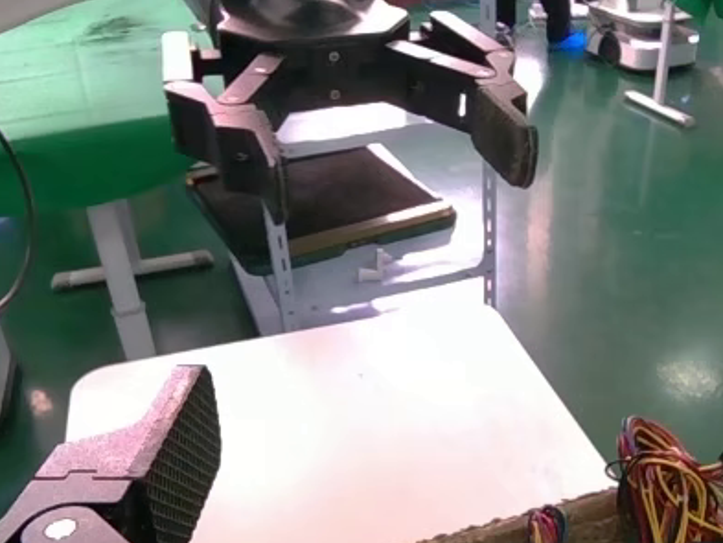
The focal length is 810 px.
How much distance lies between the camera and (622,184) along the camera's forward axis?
2.966 m

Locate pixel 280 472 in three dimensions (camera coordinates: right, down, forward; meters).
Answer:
(-0.090, 0.226, 0.898)

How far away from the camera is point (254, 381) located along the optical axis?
1.051m

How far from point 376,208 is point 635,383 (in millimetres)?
765

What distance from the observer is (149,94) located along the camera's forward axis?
1506 millimetres

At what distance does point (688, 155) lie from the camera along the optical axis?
10.350ft

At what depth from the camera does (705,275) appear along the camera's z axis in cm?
235.6

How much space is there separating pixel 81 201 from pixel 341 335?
58.2cm

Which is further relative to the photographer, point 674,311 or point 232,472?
point 674,311

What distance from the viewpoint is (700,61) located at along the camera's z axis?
166.73 inches

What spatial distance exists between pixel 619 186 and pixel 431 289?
4.917 feet

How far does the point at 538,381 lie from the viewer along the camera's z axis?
0.998m

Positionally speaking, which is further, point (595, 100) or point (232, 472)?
point (595, 100)

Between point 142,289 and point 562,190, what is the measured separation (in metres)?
1.520

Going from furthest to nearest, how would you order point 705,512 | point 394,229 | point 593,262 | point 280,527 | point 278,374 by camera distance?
point 593,262 → point 394,229 → point 278,374 → point 280,527 → point 705,512

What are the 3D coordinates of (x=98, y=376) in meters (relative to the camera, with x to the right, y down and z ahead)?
(-0.347, 0.141, 1.089)

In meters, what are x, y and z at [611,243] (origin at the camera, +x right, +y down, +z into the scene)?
(0.817, -0.089, 2.573)

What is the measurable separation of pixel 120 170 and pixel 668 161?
2369mm

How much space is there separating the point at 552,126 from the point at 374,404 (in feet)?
9.130

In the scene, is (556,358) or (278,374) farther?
(556,358)

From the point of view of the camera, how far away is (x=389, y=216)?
1.876 metres

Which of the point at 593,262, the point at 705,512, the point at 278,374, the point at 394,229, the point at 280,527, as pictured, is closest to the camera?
the point at 705,512

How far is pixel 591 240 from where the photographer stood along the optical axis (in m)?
2.601
